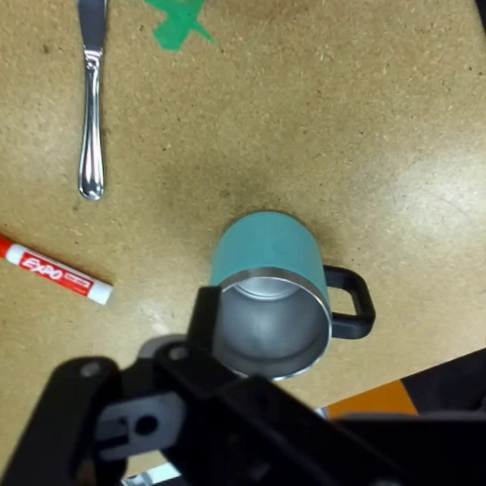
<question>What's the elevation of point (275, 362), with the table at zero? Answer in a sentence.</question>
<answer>Its height is 9.6 cm.</answer>
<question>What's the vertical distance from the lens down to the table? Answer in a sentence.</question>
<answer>The camera is at 39.8 cm.</answer>
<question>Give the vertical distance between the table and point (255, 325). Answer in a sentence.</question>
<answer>It's 5.6 cm up.</answer>
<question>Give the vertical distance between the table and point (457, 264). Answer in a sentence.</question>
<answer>Its height is 0.0 cm.</answer>
